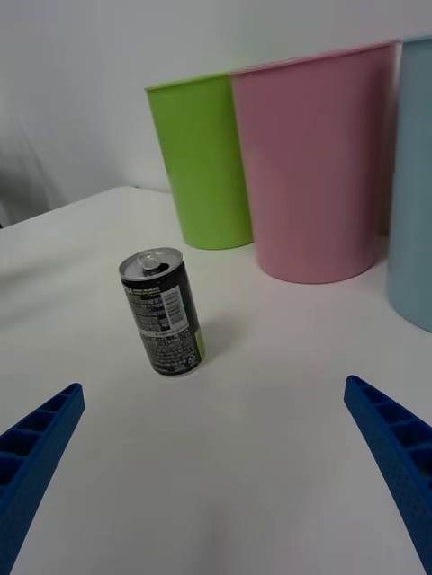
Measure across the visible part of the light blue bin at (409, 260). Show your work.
True size ≈ 22.1 cm
Edge pixels: (409, 39), (409, 321)
Size in pixels = 321 - 39 = 282 px
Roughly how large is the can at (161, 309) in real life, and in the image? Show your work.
True size ≈ 11.1 cm
Edge pixels: (147, 250), (178, 374)
Size in pixels = √((178 - 147)² + (374 - 250)²) = 128 px
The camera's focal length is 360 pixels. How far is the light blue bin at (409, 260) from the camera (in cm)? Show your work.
Depth = focal length × true size / size in pixels = 360 × 22.1 / 282 = 28.2 cm
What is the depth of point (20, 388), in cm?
33.8
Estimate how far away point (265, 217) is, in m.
0.397
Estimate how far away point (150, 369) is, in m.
0.329
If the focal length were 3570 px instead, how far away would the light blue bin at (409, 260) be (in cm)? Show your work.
Depth = focal length × true size / size in pixels = 3570 × 22.1 / 282 = 279.8 cm
